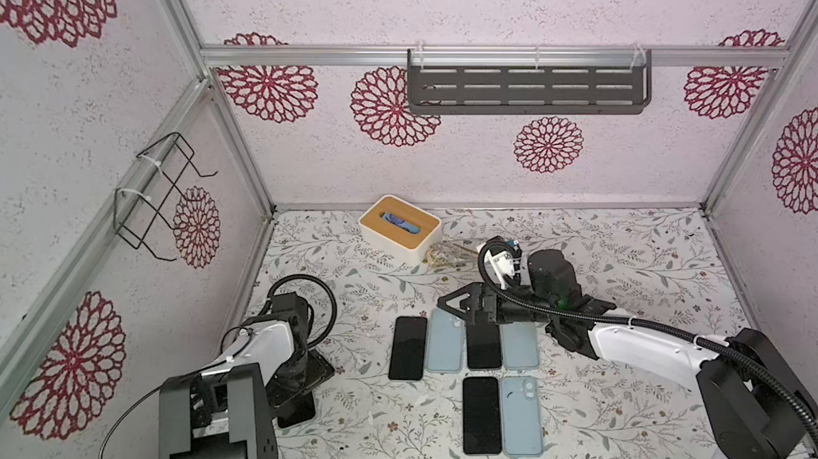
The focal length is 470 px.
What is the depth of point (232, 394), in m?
0.468
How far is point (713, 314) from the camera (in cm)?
103.7
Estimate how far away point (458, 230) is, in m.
1.193
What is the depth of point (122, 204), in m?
0.721
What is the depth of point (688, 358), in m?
0.517
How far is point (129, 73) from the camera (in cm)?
76.8
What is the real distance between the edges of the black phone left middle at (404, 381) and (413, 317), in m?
0.136
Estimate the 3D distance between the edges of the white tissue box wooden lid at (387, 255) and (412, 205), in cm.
15.0
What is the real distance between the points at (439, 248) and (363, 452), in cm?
46.4
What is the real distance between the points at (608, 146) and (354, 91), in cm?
61.4
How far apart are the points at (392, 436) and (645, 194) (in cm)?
89.2
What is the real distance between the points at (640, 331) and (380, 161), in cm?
79.5
